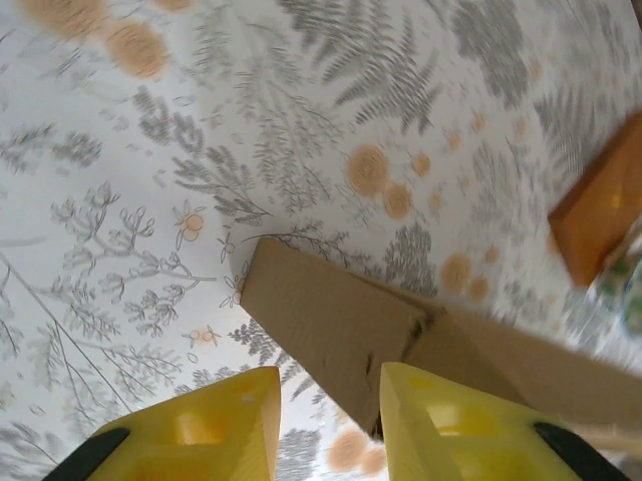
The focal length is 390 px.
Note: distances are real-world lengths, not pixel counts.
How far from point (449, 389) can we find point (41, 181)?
23.1 cm

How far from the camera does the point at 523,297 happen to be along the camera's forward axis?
0.447m

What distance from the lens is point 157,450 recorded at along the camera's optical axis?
0.202 ft

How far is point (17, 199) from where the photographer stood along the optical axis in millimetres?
205

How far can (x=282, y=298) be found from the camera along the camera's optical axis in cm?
22.5

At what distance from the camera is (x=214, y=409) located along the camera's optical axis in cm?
7.4

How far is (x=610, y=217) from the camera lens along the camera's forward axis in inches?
18.90

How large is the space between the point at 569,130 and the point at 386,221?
0.885 feet

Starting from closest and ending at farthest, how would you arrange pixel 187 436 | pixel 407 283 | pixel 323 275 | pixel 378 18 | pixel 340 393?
pixel 187 436
pixel 340 393
pixel 323 275
pixel 378 18
pixel 407 283

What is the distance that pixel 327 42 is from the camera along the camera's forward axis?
0.276m

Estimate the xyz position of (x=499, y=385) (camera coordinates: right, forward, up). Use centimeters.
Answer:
(4.9, 10.9, -4.0)

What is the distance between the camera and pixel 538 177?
0.422m

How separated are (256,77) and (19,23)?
0.124m

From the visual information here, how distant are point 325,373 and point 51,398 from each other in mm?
174

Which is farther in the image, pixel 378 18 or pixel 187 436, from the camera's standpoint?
pixel 378 18

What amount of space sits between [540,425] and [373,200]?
26.6cm

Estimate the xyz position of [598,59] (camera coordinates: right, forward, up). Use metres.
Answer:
(0.311, 0.439, 0.207)

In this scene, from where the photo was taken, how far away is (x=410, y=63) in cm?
31.4

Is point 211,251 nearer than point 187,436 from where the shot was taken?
No

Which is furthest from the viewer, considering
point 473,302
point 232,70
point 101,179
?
point 473,302

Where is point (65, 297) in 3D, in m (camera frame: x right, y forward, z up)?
(-0.150, 0.224, -0.032)

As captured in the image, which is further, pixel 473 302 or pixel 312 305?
pixel 473 302

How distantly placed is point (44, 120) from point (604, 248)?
0.576 meters
